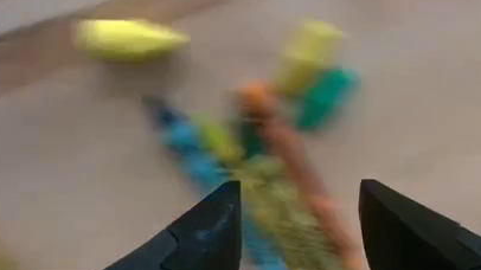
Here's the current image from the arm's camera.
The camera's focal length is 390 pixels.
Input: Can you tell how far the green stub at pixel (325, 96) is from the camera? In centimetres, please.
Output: It's about 13.0 cm away.
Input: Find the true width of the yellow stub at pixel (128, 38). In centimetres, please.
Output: Something like 1.2 cm.
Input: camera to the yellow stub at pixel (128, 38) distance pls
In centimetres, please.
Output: That's 10.8 cm.
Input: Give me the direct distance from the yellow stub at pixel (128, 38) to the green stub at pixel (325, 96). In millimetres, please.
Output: 64 mm or so.
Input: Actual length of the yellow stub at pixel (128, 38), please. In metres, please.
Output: I'd guess 0.032 m.
